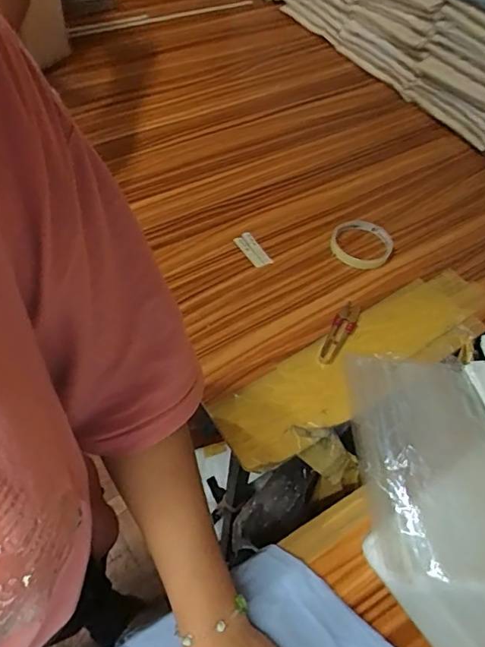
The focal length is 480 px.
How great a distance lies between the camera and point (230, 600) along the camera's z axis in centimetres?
36.9

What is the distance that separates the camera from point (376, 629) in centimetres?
40.7

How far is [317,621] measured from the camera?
40.2cm

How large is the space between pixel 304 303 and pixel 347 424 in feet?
0.56

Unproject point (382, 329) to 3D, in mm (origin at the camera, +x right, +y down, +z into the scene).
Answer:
(177, 7, 607)

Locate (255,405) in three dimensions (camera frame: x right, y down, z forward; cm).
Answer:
(1.4, 9.0, 53.2)

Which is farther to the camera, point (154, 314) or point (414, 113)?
point (414, 113)

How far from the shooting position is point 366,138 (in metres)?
0.88

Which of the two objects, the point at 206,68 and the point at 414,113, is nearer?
the point at 414,113

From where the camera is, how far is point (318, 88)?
1005mm

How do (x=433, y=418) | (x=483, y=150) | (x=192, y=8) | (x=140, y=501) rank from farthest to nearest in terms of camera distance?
(x=192, y=8) → (x=483, y=150) → (x=433, y=418) → (x=140, y=501)

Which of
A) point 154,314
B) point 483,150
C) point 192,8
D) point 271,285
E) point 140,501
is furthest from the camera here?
point 192,8

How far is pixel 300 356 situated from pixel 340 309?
0.09 metres

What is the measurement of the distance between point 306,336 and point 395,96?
2.106 ft

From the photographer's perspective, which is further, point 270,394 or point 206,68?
point 206,68

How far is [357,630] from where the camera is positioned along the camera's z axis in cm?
40.1

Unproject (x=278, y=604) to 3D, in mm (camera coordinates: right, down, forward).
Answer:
(31, 239, 408)

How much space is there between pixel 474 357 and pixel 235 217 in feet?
1.24

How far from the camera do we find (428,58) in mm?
891

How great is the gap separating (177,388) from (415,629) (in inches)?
11.65

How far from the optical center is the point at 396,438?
49.0 centimetres

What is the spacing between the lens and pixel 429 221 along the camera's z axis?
0.75 m

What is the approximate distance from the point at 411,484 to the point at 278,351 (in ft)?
0.67
